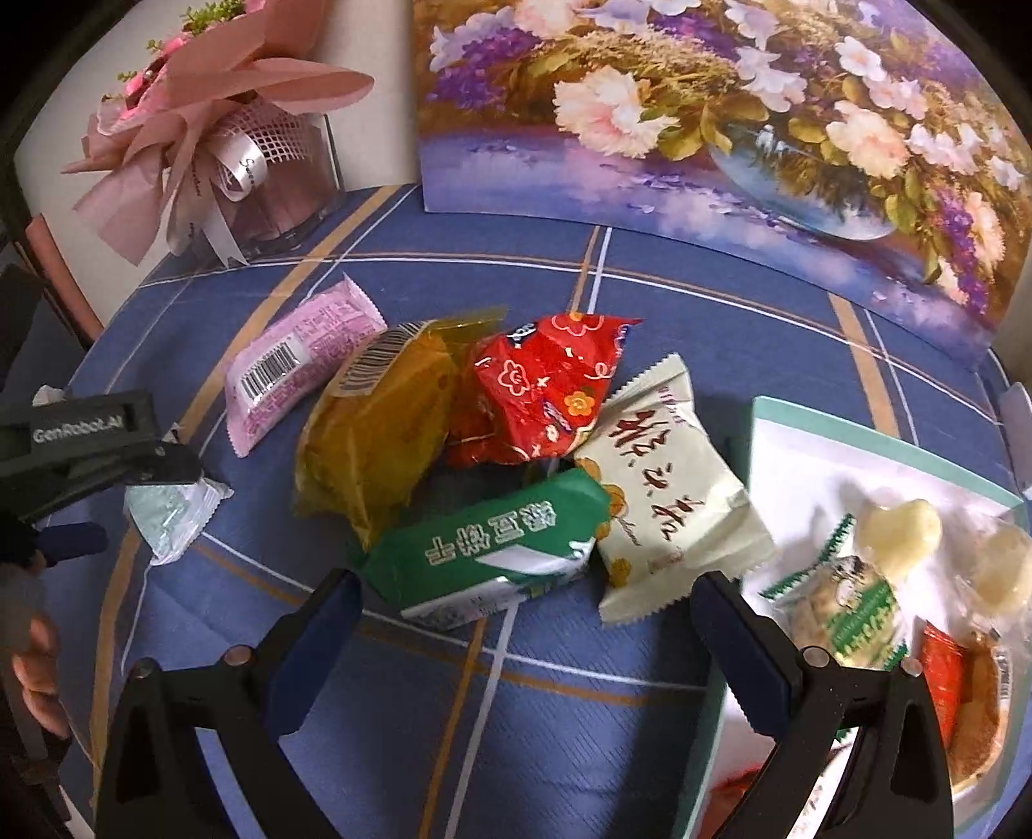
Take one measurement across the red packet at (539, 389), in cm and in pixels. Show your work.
True size ~ 4.9 cm
Endpoints: (472, 360), (598, 415)
Apparent size = sqrt((598 - 472)**2 + (415 - 360)**2) = 137 px
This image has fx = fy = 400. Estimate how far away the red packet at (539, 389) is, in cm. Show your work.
Distance from the camera = focal length * true size / apparent size = 400 * 4.9 / 137 = 14.3 cm
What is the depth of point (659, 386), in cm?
14.3
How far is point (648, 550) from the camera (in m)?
0.122
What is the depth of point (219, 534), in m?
0.149
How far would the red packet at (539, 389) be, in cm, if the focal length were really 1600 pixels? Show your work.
Distance from the camera = focal length * true size / apparent size = 1600 * 4.9 / 137 = 57.2 cm
